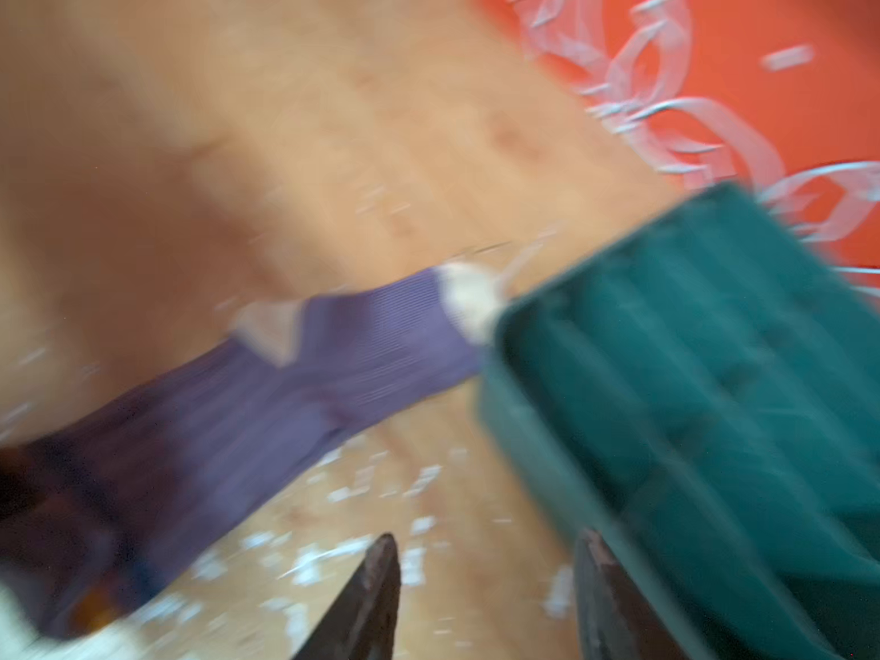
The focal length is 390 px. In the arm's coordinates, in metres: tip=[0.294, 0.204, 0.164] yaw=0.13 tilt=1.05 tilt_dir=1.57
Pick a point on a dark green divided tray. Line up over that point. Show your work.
Dark green divided tray: pixel (713, 412)
Where the gripper would land: (424, 574)
Offset right in the image ≈ 0.170 m
Offset up in the image ≈ 0.081 m
Image right, in the arm's axes = (cos(yaw), sin(yaw)) = (cos(0.13), sin(0.13)) = (0.992, 0.130)
Image up, in the arm's axes = (-sin(yaw), cos(yaw)) = (-0.130, 0.992)
Move = offset right × image right + offset up × image up = 0.170 × (0.992, 0.130) + 0.081 × (-0.130, 0.992) = (0.158, 0.102) m
Goal = tip + move = (0.294, 0.204) + (0.158, 0.102) = (0.452, 0.306) m
Distance to move = √(0.158² + 0.102²) = 0.188 m
Already lined up (within 0.02 m)? 0.188 ≥ 0.02, so no
